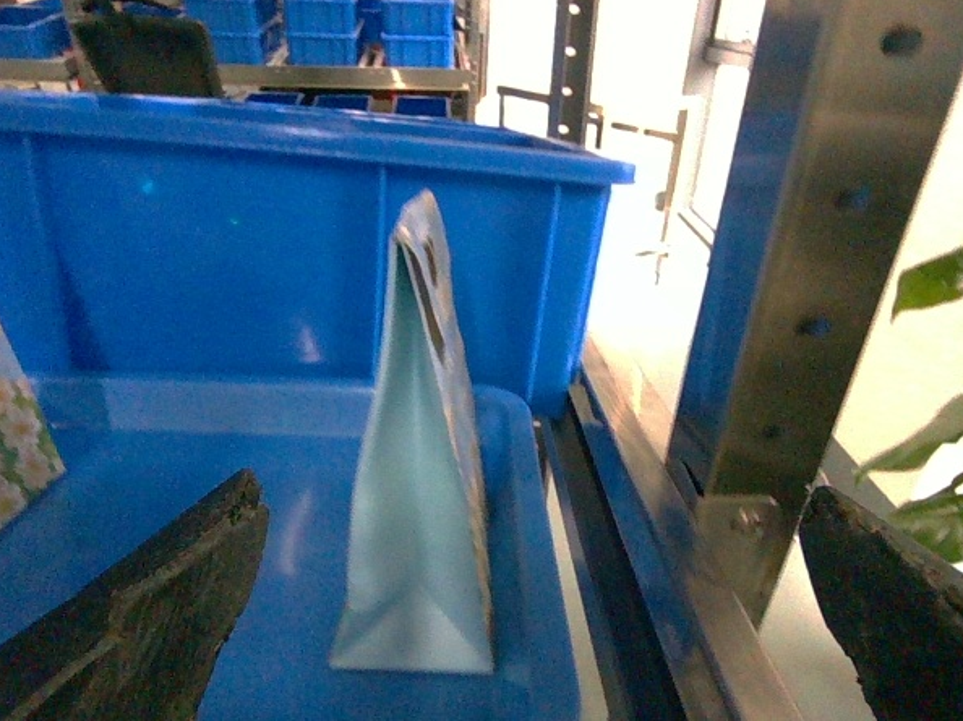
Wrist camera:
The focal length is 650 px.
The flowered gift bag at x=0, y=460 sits 301 mm from the gripper's fingertips.
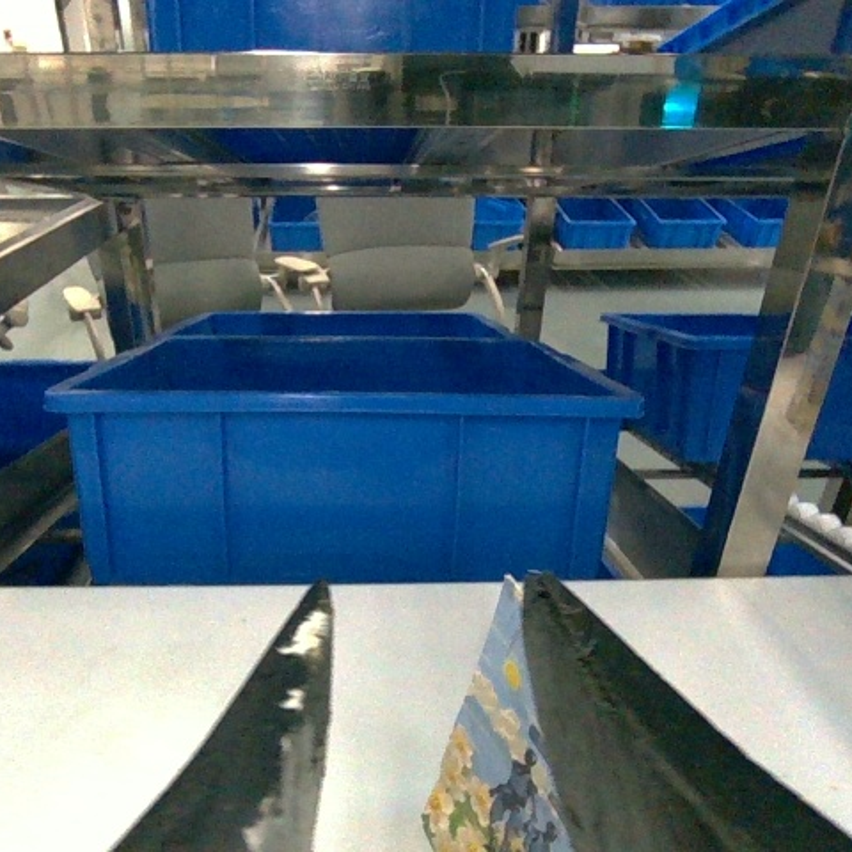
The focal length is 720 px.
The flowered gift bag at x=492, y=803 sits 248 mm from the gripper's fingertips.
